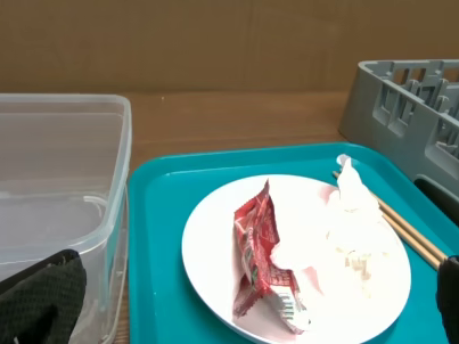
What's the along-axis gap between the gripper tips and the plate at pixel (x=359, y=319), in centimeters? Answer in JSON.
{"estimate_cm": 11.2}
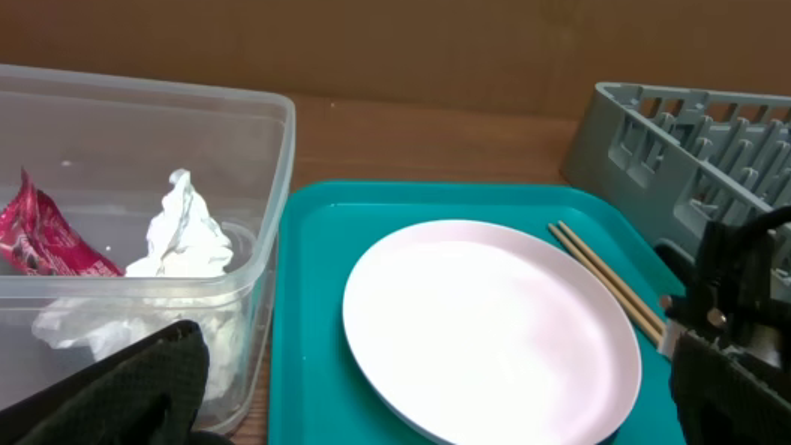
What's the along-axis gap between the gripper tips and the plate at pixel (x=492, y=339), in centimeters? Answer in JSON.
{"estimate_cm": 16.3}
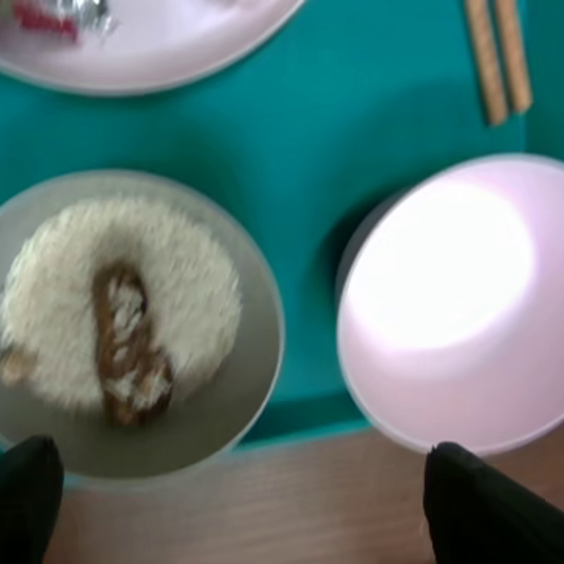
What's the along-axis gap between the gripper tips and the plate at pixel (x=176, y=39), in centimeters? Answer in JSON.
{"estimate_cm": 14.6}
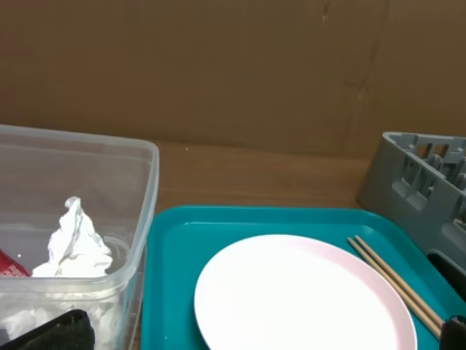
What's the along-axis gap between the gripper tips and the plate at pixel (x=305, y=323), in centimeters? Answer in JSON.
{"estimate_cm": 16.3}
